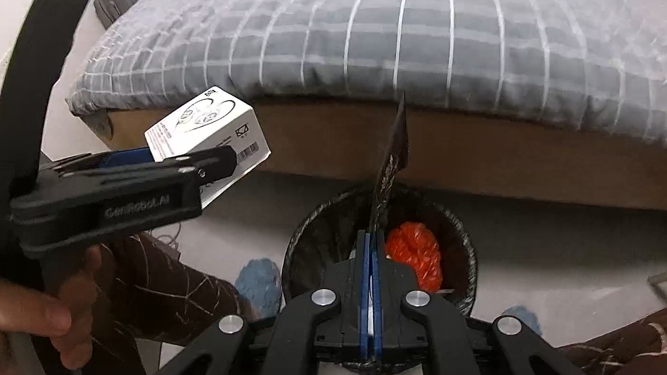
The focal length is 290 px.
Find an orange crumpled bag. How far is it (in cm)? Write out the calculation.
Location: (415, 248)
Endpoints: (393, 228), (443, 275)
Span in the image = √((443 - 393)² + (275 - 228)²) = 69 px
Actual span ≈ 11.5 cm
Distance from the camera = focal length × actual span / span in the image = 290 × 11.5 / 69 = 48.3 cm
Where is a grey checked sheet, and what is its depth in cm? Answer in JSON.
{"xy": [412, 16], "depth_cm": 25.8}
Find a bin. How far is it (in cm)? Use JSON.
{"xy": [313, 239], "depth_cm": 46.3}
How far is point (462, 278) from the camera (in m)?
0.39
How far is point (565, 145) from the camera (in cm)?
30.3
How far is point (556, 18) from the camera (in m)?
0.24
